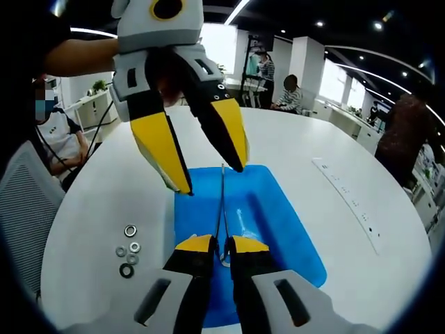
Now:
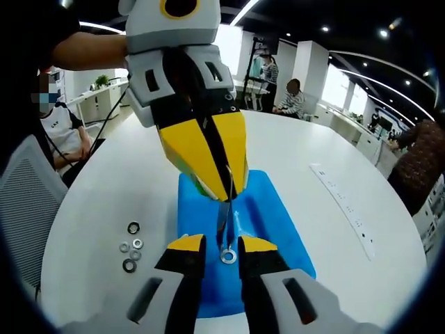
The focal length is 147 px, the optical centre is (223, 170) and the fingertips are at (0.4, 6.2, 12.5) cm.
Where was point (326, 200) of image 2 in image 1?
[331, 194]
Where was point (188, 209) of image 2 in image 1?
[185, 210]
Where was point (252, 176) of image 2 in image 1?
[253, 171]
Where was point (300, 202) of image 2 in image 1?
[304, 198]
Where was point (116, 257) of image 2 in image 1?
[113, 261]
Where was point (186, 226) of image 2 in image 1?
[184, 227]
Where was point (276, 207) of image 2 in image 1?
[281, 203]
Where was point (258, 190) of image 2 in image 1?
[260, 185]
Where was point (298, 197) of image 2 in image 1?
[302, 192]
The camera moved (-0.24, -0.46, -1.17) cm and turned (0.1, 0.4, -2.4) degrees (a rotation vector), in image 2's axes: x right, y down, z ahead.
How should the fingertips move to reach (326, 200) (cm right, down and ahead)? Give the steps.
Match in image 1: (331, 194)
Lens distortion: too large to triangulate
Depth ≈ 25.1 cm
Right of the camera ≈ 21.8 cm
Down from the camera ≈ 6.3 cm
From the fingertips = (right, down, depth) - fingertips = (21.8, 6.3, 25.1) - (0.4, 6.2, 12.5) = (21.4, 0.1, 12.6) cm
Between the fingers? no
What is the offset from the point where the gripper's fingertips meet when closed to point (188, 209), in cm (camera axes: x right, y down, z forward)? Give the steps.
Match in image 1: (185, 210)
Lens distortion: small
With the camera's turn undone = (185, 210) rotated by (-0.1, -0.4, 2.4) degrees = (182, 209)
Parallax in x = 182 - 188 = -6 px, too small to triangulate
Depth ≈ 19.4 cm
Right of the camera ≈ -4.9 cm
Down from the camera ≈ 5.5 cm
From the fingertips = (right, down, depth) - fingertips = (-4.9, 5.5, 19.4) - (0.4, 6.2, 12.5) = (-5.3, -0.7, 6.9) cm
Between the fingers? no
